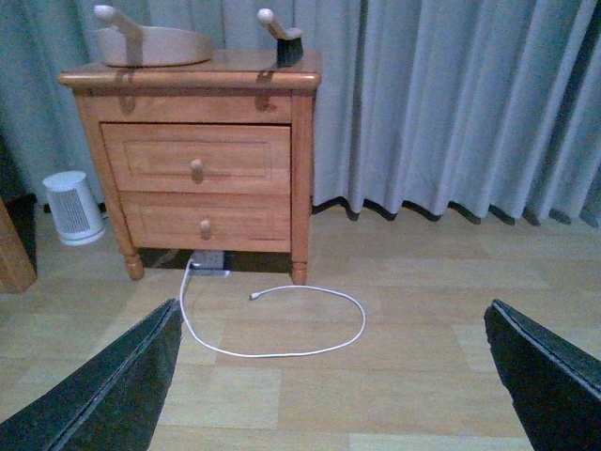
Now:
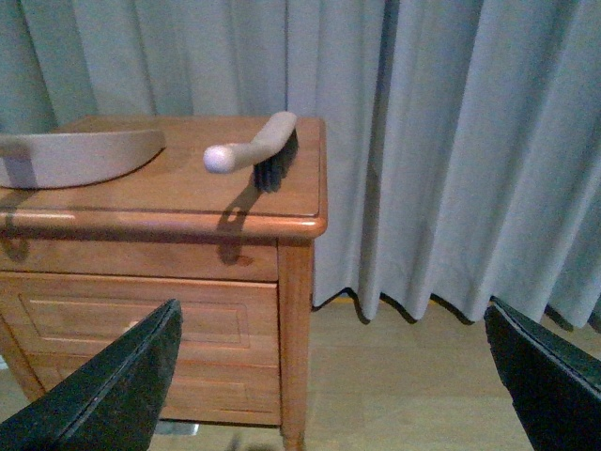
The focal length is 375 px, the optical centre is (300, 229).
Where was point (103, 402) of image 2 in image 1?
on the gripper
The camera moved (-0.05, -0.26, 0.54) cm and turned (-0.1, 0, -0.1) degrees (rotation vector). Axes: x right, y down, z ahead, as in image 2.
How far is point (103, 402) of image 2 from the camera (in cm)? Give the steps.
Same point in image 1: it moves with the camera, so can't triangulate
Depth ≈ 6.8 cm
